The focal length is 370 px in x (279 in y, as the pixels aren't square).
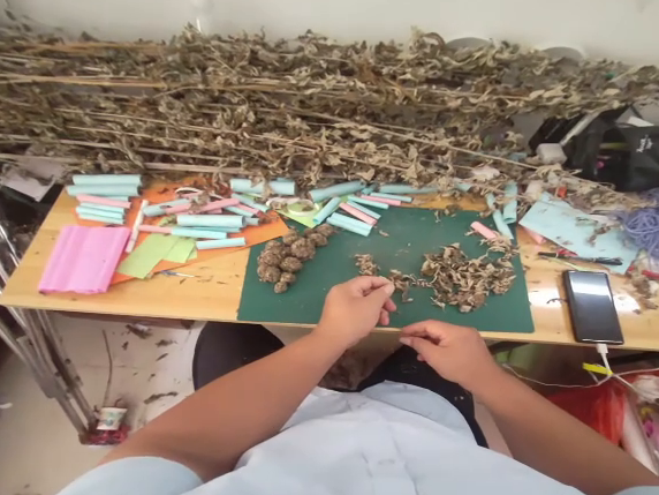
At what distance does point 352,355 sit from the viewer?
3.763 feet

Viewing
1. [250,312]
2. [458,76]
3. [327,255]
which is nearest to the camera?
[250,312]

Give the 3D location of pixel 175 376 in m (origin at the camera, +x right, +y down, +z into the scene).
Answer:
(-0.488, 0.534, 1.085)

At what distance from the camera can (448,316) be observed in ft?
1.748

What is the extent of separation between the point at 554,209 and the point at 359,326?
1.439 ft

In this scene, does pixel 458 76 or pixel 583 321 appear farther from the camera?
pixel 458 76

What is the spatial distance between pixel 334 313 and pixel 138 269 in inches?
12.74

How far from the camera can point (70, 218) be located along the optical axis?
0.625m

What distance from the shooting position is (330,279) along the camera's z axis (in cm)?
55.5

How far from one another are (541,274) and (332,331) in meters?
0.393

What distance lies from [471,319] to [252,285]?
337mm

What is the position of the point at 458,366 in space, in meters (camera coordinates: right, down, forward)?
(0.161, 0.191, 0.416)

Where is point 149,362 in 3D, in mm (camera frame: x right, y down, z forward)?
(-577, 482, 1114)

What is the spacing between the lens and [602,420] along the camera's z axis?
2.233 ft

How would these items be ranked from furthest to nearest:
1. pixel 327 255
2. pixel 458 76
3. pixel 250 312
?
pixel 458 76
pixel 327 255
pixel 250 312

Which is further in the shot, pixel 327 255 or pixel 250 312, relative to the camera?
pixel 327 255

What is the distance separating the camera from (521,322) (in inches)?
21.03

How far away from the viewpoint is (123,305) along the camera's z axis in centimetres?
53.1

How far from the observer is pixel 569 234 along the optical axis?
2.069 ft

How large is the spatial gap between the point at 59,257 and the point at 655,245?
934mm

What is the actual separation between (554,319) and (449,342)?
0.755ft

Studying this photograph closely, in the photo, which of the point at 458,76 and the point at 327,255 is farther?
the point at 458,76

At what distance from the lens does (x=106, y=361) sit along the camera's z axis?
1.120m
